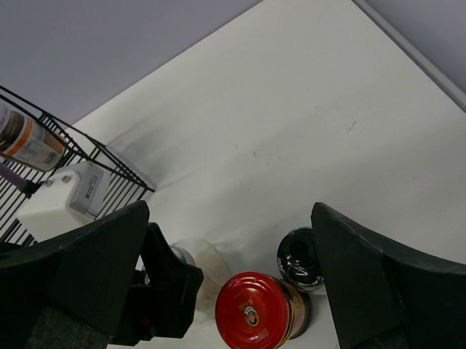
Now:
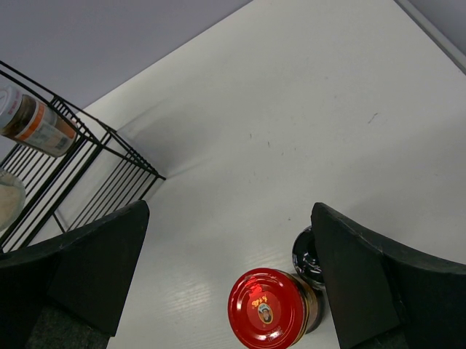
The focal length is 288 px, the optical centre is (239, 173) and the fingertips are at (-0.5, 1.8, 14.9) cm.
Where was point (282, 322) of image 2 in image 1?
[267, 325]
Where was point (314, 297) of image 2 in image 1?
[300, 300]
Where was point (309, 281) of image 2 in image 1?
[294, 284]
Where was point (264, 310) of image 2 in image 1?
[250, 312]
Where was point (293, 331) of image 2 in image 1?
[277, 333]
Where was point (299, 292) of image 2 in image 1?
[284, 295]
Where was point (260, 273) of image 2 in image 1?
[246, 277]
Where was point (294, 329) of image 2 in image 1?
[279, 332]
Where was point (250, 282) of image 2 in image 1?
[237, 286]
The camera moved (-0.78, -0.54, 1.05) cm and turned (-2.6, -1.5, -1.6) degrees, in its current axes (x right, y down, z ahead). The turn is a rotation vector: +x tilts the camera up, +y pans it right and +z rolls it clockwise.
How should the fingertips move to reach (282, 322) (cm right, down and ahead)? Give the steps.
Match in image 1: (267, 325)
Lens distortion: small
Corrected for the turn = (267, 325) rotated by (2.6, 1.5, 1.6) degrees = (270, 310)
Shift in x = 270 − 282 = -12 px
Pixels from centre = 270 − 239 = 31 px
Depth = (focal length × move right − pixels from centre × move ahead) ÷ shift = (288 × (-0.78) − 31 × 1.05) ÷ (-12) = (-224.64 − 32.55) ÷ (-12) = -257.19 ÷ (-12) = 21.4 cm
Right of the camera ≈ 3.2 cm
Down from the camera ≈ 11.2 cm
From the fingertips = (right, down, depth) − fingertips = (3.2, 11.2, 21.4) − (-0.5, 1.8, 14.9) = (3.7, 9.4, 6.5) cm
Would closing now pinch that exact spot? no
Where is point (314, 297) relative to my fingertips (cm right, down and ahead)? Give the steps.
Match in image 1: (300, 300)
Lens distortion: small, but the point shifts too little to triangulate reliably
Depth ≈ 29.1 cm
Right of the camera ≈ 7.7 cm
Down from the camera ≈ 12.7 cm
From the fingertips = (right, down, depth) − fingertips = (7.7, 12.7, 29.1) − (-0.5, 1.8, 14.9) = (8.2, 10.9, 14.2) cm
Would closing now pinch that exact spot? no
